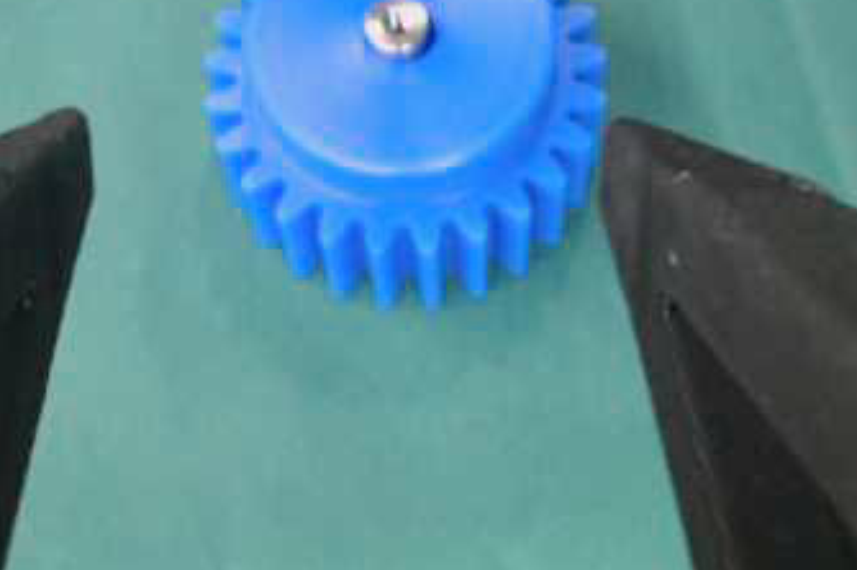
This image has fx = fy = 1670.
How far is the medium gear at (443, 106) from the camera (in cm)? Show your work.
Actual size ≈ 7.8 cm
Endpoints: (203, 106), (604, 106)
Apparent size = 604 - 203 = 401 px
Depth = focal length · actual size / apparent size = 1670 · 7.8 / 401 = 32.5 cm
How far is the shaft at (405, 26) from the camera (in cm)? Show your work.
Actual size ≈ 1.2 cm
Endpoints: (365, 26), (432, 26)
Apparent size = 432 - 365 = 67 px
Depth = focal length · actual size / apparent size = 1670 · 1.2 / 67 = 29.9 cm
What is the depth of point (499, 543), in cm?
31.4
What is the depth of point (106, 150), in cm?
35.7
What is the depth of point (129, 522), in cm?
32.0
